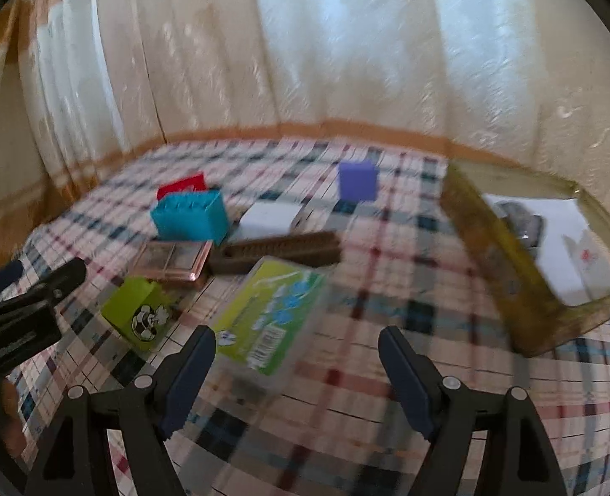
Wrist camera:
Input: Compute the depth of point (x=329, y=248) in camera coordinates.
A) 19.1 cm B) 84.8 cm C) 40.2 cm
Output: A
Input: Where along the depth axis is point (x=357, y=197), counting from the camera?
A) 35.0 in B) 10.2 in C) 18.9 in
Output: B
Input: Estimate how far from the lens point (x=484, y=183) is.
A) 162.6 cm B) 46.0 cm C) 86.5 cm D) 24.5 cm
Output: D
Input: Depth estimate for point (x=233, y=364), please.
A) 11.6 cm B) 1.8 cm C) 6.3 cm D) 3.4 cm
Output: A
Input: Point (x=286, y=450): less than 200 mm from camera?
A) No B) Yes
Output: B
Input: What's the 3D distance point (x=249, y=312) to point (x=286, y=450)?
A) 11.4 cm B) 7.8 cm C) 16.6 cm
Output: B
